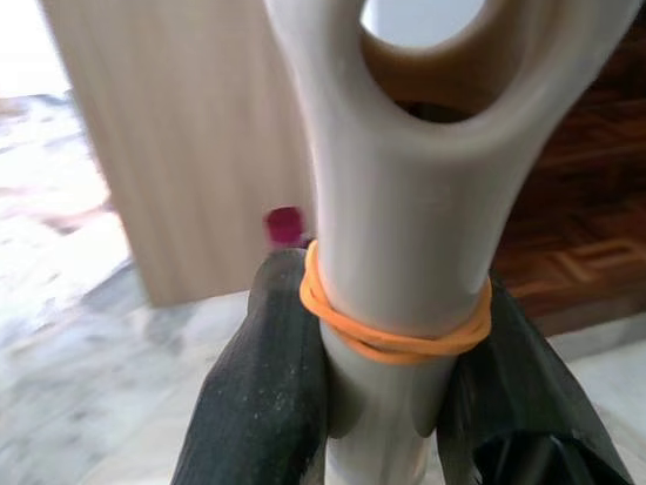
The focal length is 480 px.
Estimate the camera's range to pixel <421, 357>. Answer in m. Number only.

0.061

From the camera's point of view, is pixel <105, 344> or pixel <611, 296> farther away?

pixel <105, 344>

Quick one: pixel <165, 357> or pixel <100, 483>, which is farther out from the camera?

pixel <165, 357>

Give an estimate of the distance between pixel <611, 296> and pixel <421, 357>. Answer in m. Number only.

0.997

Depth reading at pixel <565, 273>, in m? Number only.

0.934

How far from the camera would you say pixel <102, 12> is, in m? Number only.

0.858

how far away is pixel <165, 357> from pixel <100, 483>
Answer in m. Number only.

0.283

